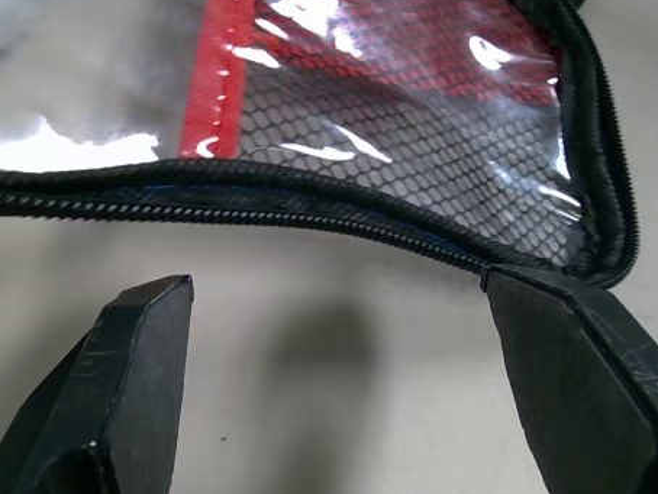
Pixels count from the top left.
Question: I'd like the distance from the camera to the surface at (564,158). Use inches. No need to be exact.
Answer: 6

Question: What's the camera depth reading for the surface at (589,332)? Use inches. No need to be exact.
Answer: 3

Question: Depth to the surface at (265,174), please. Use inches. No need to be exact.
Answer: 4

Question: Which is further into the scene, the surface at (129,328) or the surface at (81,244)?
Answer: surface at (81,244)

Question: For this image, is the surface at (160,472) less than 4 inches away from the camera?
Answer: Yes

